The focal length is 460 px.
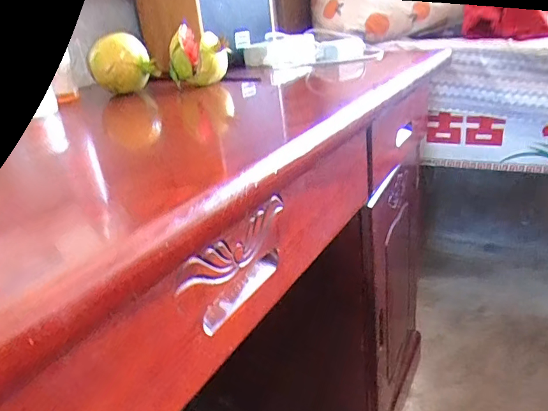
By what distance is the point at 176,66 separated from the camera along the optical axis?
23.62 inches

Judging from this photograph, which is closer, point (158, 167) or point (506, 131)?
point (158, 167)

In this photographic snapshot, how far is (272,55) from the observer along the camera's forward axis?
2.982 feet

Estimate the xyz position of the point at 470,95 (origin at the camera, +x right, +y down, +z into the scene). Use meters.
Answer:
(0.412, -0.231, 0.941)

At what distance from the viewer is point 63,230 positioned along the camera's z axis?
69.4 cm

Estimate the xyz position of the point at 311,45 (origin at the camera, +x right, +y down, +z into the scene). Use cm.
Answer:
(6.6, -27.9, 79.9)

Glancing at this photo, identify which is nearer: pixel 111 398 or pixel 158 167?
pixel 111 398

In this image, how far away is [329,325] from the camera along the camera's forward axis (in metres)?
0.790

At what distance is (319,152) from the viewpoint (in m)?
0.380

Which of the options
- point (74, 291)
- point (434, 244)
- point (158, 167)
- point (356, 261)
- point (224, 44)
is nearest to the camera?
point (224, 44)

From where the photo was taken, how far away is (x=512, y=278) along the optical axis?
4.392 feet

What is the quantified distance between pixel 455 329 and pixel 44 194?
0.979 m

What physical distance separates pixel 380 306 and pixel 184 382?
45.3cm

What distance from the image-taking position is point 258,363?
2.899 ft

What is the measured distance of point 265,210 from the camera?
360 millimetres

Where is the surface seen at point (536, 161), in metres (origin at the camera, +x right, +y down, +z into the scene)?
(0.572, -0.097, 0.970)

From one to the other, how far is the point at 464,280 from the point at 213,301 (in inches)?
46.84

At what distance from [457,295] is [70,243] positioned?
40.18 inches

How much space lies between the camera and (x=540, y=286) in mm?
1269

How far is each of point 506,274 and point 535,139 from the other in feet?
1.791

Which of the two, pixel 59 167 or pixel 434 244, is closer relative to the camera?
pixel 59 167

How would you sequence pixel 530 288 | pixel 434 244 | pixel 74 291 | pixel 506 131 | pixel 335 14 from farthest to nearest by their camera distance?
1. pixel 434 244
2. pixel 530 288
3. pixel 335 14
4. pixel 506 131
5. pixel 74 291

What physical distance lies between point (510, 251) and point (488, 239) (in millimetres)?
80
